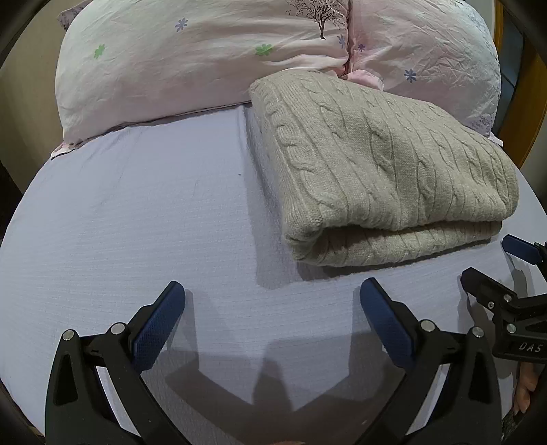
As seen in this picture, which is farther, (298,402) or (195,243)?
(195,243)

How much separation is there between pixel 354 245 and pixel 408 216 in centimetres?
4.2

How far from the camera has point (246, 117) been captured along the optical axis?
22.2cm

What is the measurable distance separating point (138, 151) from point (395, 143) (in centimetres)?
23.8

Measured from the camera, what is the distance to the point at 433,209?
0.355 feet

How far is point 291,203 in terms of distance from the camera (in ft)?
0.29

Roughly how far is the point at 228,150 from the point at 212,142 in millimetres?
25

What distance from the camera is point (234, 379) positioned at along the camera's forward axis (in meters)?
0.08

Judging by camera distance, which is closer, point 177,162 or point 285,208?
point 285,208

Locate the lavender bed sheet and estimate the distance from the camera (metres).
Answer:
(136, 222), 0.132 metres

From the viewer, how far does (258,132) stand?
0.20 metres

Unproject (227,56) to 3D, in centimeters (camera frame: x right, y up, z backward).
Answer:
(-5.4, 20.2, -18.8)

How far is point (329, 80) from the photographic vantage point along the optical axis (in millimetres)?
121

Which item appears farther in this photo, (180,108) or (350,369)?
(180,108)

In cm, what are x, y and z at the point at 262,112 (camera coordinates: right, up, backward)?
(-0.6, 7.2, -11.9)

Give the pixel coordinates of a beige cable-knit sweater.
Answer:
[383,171]

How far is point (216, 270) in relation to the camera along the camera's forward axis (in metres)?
0.12

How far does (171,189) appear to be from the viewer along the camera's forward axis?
0.15m

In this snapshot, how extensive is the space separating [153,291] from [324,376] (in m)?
0.10
